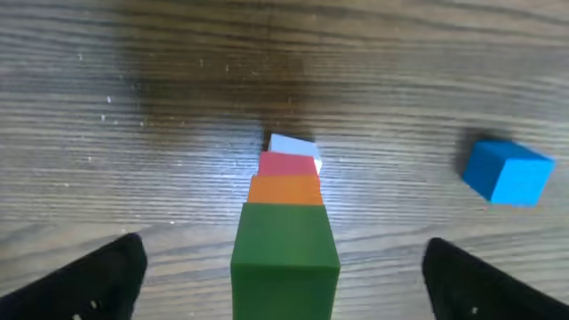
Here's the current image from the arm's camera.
First claim: the green cube @ (285, 261) is closer to the camera than the blue cube @ (508, 170). Second claim: the blue cube @ (508, 170) is closer to the camera than the green cube @ (285, 261). Which should be rejected, the second claim or the first claim?
Answer:
The second claim.
If this were one lens of a stereo pair, which would show the larger disparity between left and right images: the green cube @ (285, 261) or the blue cube @ (508, 170)?
Answer:
The green cube.
After rotating the image a quarter turn to the left, would the blue cube @ (508, 170) sit above or below the green cube @ (285, 261)?
Answer:
Above.
Switching this landscape shot to portrait by rotating it 90 degrees to the right, is the blue cube @ (508, 170) above or below the green cube @ (285, 261)?
Answer:
Below.
